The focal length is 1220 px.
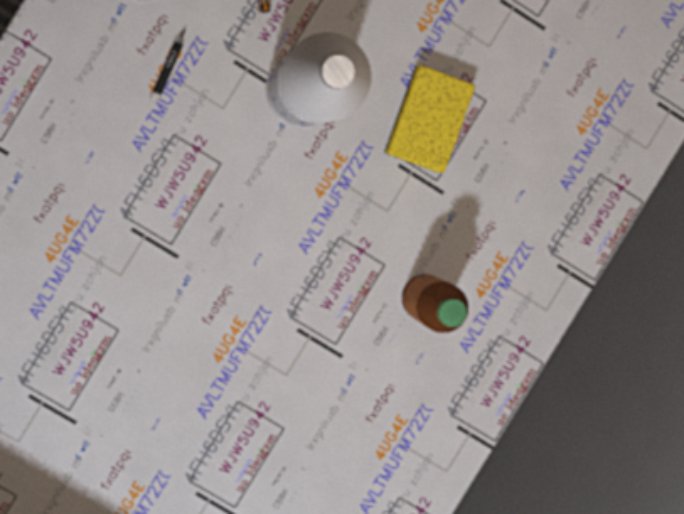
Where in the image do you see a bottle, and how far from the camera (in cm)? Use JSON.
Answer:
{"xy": [319, 81], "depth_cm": 115.0}

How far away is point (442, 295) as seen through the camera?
1348 millimetres

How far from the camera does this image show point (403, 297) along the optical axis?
145.7 cm

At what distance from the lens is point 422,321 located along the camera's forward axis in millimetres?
1370

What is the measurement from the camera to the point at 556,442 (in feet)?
6.407

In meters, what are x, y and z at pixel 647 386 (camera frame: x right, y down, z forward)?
(0.439, 0.186, 1.779)

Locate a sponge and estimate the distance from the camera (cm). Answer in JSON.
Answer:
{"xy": [430, 118], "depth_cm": 142.5}

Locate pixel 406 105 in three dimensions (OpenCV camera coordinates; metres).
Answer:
(0.075, -0.177, 1.420)

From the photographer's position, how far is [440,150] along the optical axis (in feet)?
4.691

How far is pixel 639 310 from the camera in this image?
195.0cm

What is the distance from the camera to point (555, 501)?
184.1 cm

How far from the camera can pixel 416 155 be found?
4.680 ft

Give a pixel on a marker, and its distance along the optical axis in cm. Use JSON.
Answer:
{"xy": [167, 68], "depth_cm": 139.7}
